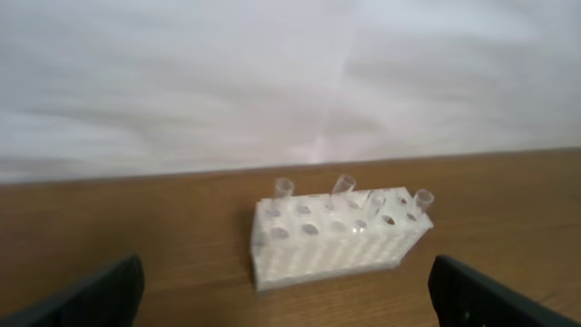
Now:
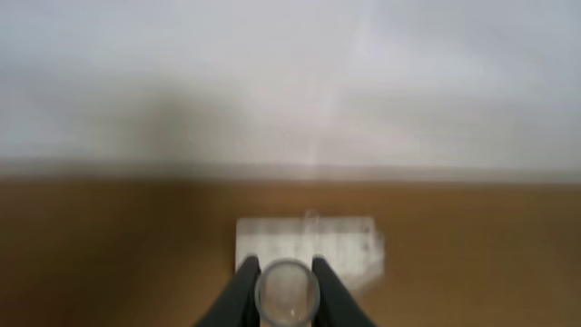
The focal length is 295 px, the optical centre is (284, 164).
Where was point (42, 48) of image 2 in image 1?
[23, 30]
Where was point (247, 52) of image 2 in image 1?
[257, 25]
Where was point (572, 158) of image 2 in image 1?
[557, 135]
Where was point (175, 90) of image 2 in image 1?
[177, 80]
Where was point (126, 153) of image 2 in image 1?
[114, 174]
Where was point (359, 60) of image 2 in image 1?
[367, 31]
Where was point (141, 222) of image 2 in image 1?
[140, 245]
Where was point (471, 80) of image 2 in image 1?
[468, 50]
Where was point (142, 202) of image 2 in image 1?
[139, 223]
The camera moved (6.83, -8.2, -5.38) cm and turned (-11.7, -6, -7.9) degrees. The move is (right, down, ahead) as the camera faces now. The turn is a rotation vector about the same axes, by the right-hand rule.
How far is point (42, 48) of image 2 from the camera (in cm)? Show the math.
Match in image 1: (23, 30)
Lens distortion: small
Without the rotation = (23, 30) rotated by (11.7, 6, 7.9) degrees = (69, -72)
Shift in y = -72 - 48 = -120 px
Pixels from centre = -72 - 164 = -236 px
Depth = (focal length · move down - pixels from centre · move ahead) / shift = (295 · (-8.2) - (-236) · (-5.38)) / (-120) = (-2419 - 1269.68) / (-120) = -3688.68 / (-120) = 30.7 cm
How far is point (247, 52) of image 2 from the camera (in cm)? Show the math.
Match in image 1: (257, 25)
Lens distortion: small
Without the rotation = (257, 25) rotated by (11.7, 6, 7.9) degrees = (313, -58)
Shift in y = -58 - 52 = -110 px
Pixels from centre = -58 - 164 = -222 px
Depth = (focal length · move down - pixels from centre · move ahead) / shift = (295 · (-8.2) - (-222) · (-5.38)) / (-110) = (-2419 - 1194.36) / (-110) = -3613.36 / (-110) = 32.8 cm
